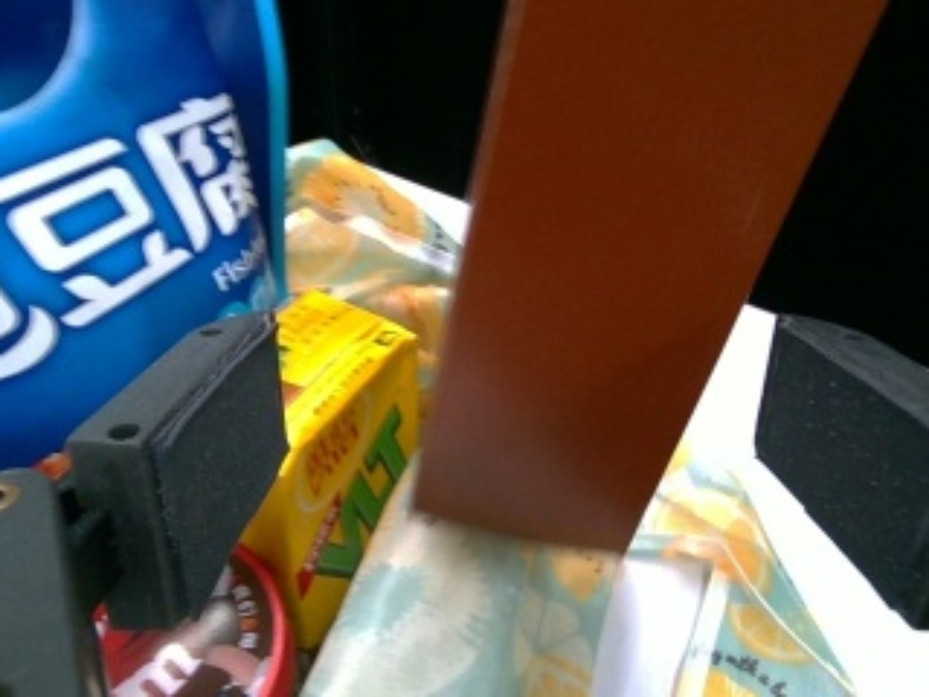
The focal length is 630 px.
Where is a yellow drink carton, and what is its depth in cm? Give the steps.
Position in the image: (341, 448)
Endpoints: (303, 649), (360, 308)
Size in the image = √((360 − 303)² + (649 − 308)²) = 346 px
Actual size ≈ 9.5 cm
Distance = focal length × actual size ÷ size in the image = 630 × 9.5 ÷ 346 = 17.3 cm
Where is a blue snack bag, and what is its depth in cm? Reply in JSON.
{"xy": [42, 219], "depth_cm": 14.0}
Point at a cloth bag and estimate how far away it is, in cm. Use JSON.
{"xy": [492, 611], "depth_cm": 14.3}
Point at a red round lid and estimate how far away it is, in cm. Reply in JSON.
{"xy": [207, 646], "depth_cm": 13.9}
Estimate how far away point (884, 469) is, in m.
0.075
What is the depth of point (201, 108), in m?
0.171
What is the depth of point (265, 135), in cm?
19.4
